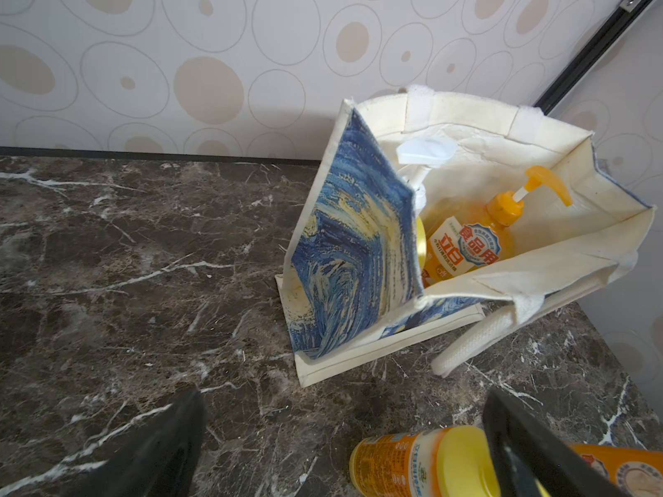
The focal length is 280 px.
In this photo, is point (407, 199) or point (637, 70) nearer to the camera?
point (407, 199)

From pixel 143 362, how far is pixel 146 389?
0.029 m

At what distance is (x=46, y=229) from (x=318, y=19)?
1.528ft

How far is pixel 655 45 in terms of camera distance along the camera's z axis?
51.0cm

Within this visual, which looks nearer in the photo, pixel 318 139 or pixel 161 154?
pixel 161 154

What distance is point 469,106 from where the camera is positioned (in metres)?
0.287

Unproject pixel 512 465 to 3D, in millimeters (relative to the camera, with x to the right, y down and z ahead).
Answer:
(53, 60, 79)

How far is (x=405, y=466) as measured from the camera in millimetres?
217

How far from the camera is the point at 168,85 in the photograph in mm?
442

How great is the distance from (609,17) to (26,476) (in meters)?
1.097

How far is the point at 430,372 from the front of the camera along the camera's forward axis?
420 millimetres

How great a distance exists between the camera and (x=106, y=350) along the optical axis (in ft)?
1.070

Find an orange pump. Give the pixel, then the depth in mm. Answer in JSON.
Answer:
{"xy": [470, 245], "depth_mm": 332}

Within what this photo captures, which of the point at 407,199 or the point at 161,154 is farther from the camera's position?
the point at 161,154

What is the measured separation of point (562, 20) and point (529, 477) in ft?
2.532

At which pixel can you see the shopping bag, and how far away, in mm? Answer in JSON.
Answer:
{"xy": [353, 240], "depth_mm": 244}

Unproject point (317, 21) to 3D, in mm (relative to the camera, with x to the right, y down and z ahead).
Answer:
(-20, -327, 427)

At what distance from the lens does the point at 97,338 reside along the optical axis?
32.9 centimetres

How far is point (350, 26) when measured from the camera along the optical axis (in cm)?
44.5
